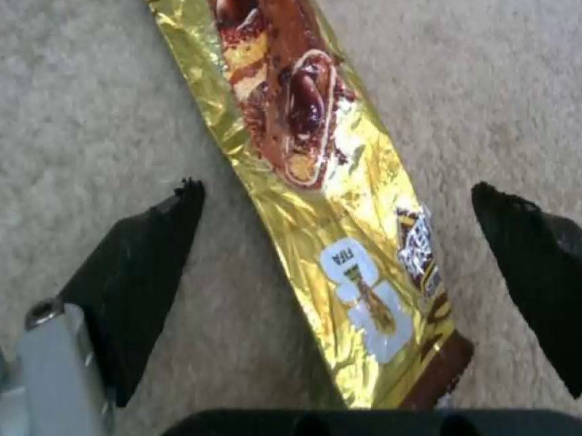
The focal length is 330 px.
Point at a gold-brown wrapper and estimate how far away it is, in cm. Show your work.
Position in the image: (288, 112)
Endpoints: (249, 193), (383, 126)
Size in the image = √((383 − 249)² + (193 − 126)²) = 150 px
True size ≈ 5.3 cm
Distance from the camera = focal length × true size / size in the image = 330 × 5.3 / 150 = 11.7 cm
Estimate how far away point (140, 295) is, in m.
0.08
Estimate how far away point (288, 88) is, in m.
0.12
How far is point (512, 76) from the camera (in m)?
0.18
